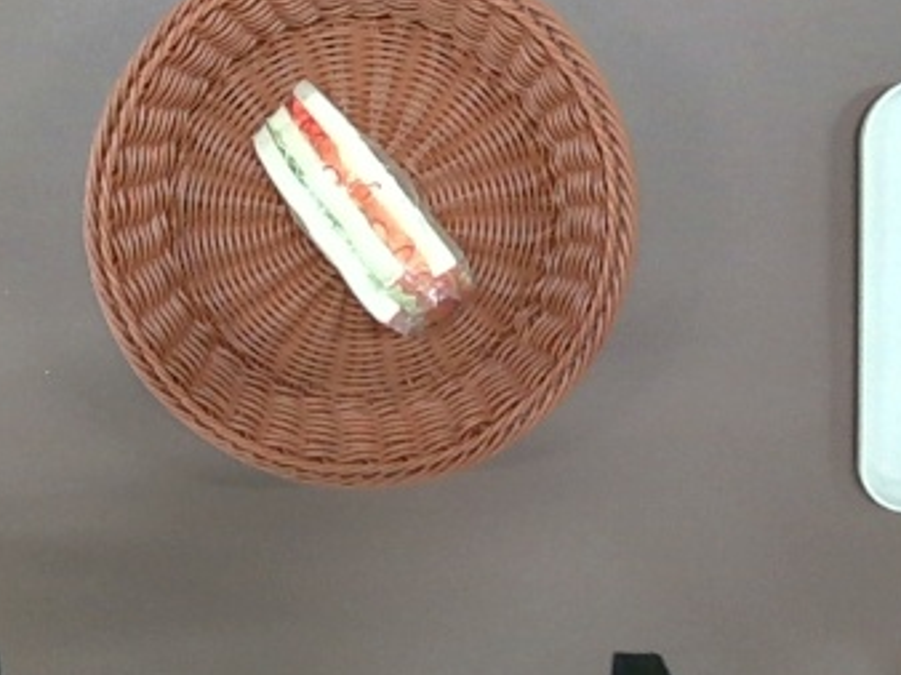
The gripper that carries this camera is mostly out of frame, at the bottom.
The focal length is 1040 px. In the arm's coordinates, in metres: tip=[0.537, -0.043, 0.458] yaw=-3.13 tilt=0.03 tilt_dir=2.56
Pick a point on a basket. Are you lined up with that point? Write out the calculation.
Basket: at (182, 308)
Spot straight below the gripper: (349, 290)
Offset right in the picture ~ -0.096 m
Offset up in the picture ~ -0.009 m
Picture right, in the arm's axes = (cos(yaw), sin(yaw)) = (cos(-3.13), sin(-3.13)) = (-1.000, -0.012)
Picture up, in the arm's axes = (-sin(yaw), cos(yaw)) = (0.012, -1.000)
Move = offset right * picture right + offset up * picture up = -0.096 * (-1.000, -0.012) + (-0.009) * (0.012, -1.000) = (0.096, 0.010) m
New position = tip + move = (0.537, -0.043) + (0.096, 0.010) = (0.633, -0.033) m
Length of the move = sqrt(0.096**2 + 0.010**2) = 0.097 m
Lined up (within 0.02 m)? 0.097 >= 0.02, so no
